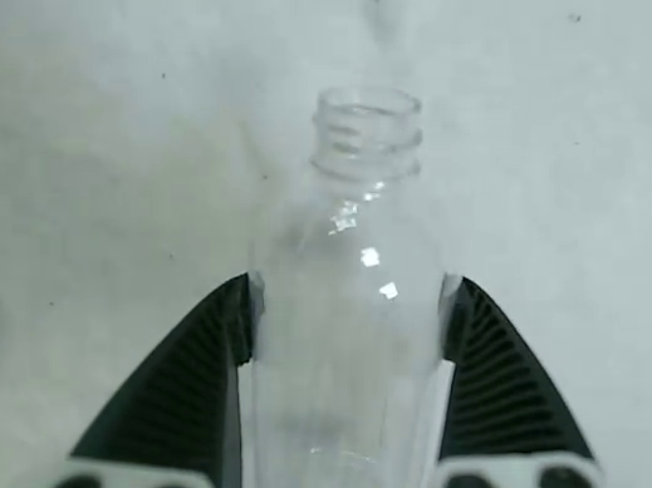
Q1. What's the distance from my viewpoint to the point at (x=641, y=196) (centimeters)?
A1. 15.0 cm from the camera.

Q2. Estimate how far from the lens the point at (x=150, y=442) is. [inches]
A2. It's 3.4 in away.

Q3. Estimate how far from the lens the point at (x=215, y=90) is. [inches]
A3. Depth: 5.9 in.

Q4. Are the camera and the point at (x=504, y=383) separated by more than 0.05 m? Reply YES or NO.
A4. YES.

